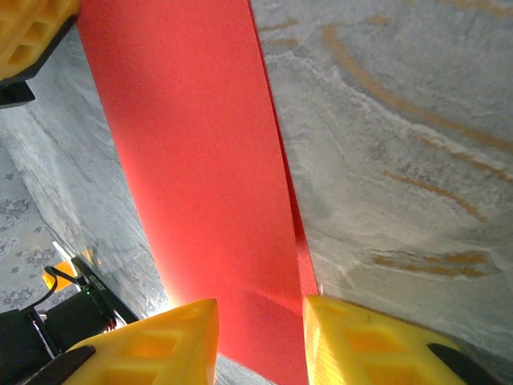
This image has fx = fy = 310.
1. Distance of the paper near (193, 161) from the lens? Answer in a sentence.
The paper near (193, 161) appears at a camera distance of 11.0 cm.
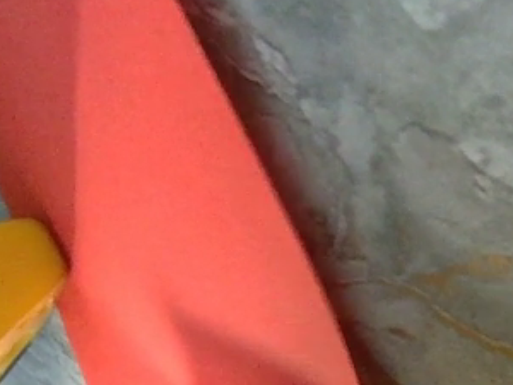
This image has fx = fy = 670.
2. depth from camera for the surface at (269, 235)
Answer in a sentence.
Measured from the camera, the surface at (269, 235) is 9.1 cm away.
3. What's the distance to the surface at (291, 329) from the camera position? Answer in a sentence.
The surface at (291, 329) sits 9.4 cm from the camera.
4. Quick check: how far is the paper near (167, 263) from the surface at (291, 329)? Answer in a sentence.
In the real scene, the paper near (167, 263) and the surface at (291, 329) are separated by 2.8 cm, point to point.
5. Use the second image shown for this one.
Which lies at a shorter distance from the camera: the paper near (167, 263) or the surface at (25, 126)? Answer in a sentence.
In the comparison between the paper near (167, 263) and the surface at (25, 126), the closer to the camera is the paper near (167, 263).
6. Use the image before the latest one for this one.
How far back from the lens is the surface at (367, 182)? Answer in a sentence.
From the look of it, the surface at (367, 182) is 6.6 cm from the camera.
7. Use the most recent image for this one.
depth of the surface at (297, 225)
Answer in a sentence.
Measured from the camera, the surface at (297, 225) is 8.8 cm away.
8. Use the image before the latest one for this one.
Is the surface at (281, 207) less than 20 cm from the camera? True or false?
True.
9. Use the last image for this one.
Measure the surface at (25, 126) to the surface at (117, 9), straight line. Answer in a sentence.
The real-world distance between the surface at (25, 126) and the surface at (117, 9) is approximately 4.6 cm.
